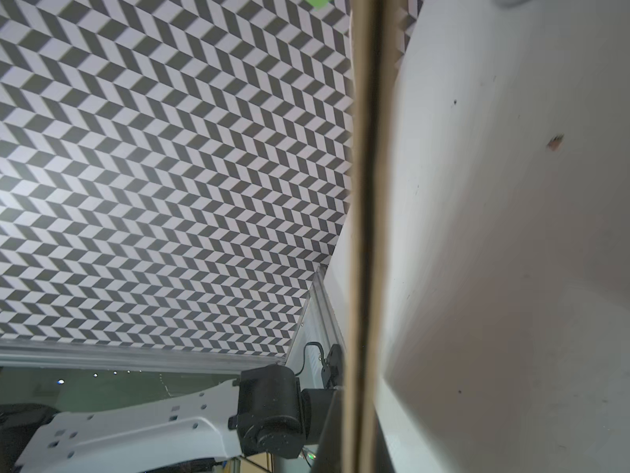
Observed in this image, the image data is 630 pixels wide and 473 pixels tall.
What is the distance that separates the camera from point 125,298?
558 millimetres

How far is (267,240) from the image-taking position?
55.6 centimetres

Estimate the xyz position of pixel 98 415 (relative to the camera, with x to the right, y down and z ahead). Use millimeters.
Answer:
(-231, 179, 295)

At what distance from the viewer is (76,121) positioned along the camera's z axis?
1.409ft

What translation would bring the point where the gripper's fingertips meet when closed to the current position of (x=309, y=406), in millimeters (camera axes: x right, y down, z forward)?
(-19, 133, 212)

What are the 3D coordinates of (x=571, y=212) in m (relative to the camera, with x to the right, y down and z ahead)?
(0.167, -0.015, 0.158)

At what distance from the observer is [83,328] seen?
56.9cm

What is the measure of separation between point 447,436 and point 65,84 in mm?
618

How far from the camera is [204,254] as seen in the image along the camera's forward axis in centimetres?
54.4

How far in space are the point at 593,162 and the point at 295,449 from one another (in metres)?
0.351

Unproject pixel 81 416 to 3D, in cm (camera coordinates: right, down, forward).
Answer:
(-24.9, 18.0, 29.6)

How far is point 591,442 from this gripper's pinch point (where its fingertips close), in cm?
15.2

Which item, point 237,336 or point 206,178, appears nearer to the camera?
point 206,178

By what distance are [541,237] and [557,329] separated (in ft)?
0.190

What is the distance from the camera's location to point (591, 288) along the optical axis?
141mm

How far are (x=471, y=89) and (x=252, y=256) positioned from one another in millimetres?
457

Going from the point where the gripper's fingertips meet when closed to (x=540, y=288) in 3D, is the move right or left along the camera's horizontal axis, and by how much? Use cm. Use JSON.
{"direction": "right", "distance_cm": 14.1}

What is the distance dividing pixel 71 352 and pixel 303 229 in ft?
1.722

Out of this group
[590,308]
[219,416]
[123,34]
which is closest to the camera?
[590,308]

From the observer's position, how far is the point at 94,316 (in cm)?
56.2

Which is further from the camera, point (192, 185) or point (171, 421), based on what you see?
point (192, 185)

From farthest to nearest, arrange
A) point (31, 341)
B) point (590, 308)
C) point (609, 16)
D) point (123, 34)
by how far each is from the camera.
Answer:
point (31, 341) → point (123, 34) → point (609, 16) → point (590, 308)

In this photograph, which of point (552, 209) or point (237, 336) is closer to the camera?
point (552, 209)

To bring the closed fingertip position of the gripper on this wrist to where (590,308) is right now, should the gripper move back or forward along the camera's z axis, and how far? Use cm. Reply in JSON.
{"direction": "forward", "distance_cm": 4.8}

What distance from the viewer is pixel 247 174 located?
494mm

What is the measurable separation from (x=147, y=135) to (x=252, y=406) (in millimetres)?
411

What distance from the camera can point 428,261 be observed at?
27.3 centimetres
